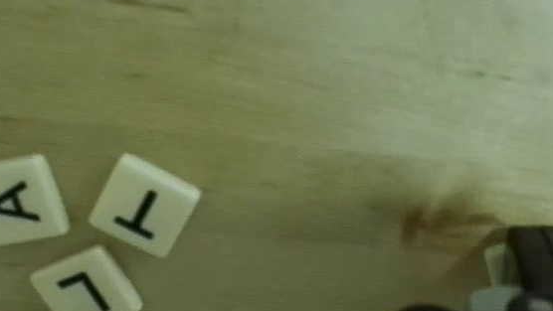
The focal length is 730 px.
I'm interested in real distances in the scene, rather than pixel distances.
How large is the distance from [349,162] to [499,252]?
1.60 inches

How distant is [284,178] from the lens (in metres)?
0.17

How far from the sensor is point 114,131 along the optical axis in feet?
0.55

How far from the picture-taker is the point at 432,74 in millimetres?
154

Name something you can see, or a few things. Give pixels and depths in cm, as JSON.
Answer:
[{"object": "pale block", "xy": [496, 264], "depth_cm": 16.4}]

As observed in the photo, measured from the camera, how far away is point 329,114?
0.16 m

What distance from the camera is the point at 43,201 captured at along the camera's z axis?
17.0cm

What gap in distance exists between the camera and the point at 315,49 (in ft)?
0.51

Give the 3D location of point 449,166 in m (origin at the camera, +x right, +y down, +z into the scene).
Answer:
(0.039, 0.002, 0.161)

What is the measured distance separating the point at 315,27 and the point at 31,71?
0.196ft

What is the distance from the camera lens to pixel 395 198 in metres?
0.17

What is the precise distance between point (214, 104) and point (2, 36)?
4.4 cm

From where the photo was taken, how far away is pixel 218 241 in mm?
173

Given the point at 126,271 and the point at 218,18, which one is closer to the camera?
the point at 218,18

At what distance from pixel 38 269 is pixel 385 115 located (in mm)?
89

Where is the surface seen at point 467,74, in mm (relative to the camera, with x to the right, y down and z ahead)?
(41, -18, 153)

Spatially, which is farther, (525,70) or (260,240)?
(260,240)
